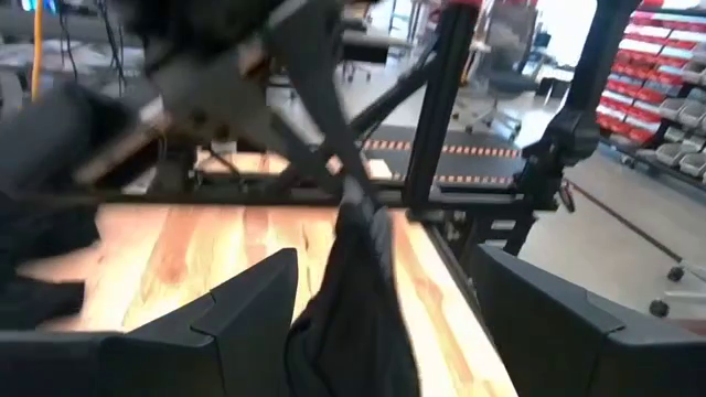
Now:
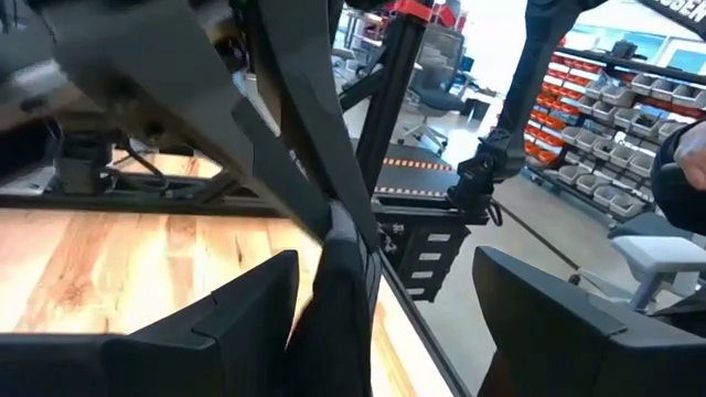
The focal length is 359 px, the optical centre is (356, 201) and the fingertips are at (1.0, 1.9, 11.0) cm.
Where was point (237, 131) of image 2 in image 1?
[277, 140]
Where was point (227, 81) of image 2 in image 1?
[262, 104]
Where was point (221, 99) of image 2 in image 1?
[261, 116]
